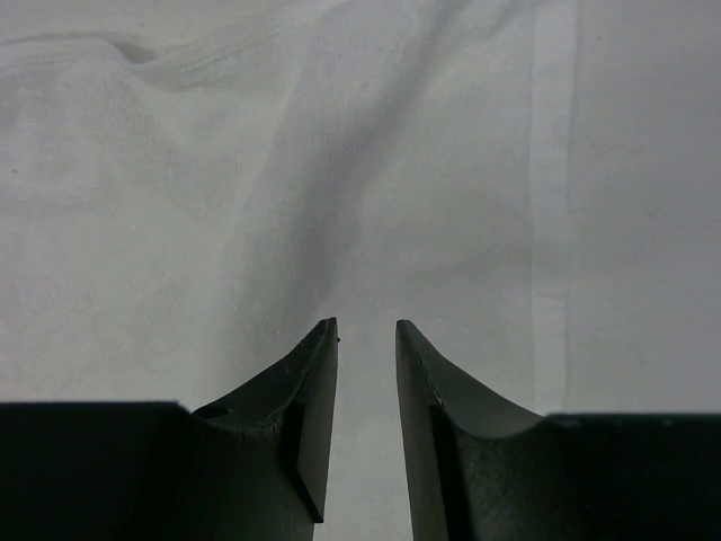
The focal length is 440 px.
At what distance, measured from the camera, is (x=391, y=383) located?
0.223 metres

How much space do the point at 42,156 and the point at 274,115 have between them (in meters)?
0.106

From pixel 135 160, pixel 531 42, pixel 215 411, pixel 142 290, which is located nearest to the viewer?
pixel 215 411

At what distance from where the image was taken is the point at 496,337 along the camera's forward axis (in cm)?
21.1

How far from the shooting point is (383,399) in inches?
8.92

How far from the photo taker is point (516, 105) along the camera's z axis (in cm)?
17.6

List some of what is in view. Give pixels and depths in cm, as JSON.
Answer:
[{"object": "towel", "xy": [225, 203], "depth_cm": 19.6}]

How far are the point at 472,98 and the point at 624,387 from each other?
0.157 meters

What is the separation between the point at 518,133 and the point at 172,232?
0.515ft

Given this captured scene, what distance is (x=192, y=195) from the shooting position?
7.69 inches

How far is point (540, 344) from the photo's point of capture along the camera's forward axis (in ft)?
0.694

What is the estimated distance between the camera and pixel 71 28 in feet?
0.573

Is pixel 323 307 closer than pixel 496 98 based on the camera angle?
No

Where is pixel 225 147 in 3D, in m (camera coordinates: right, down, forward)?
(-0.061, -0.055, 0.188)

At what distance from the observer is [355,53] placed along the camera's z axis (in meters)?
0.173

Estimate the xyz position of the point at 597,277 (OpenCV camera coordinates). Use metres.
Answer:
(0.103, 0.000, 0.199)

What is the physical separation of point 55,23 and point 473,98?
6.66 inches

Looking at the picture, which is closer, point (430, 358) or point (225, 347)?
point (430, 358)
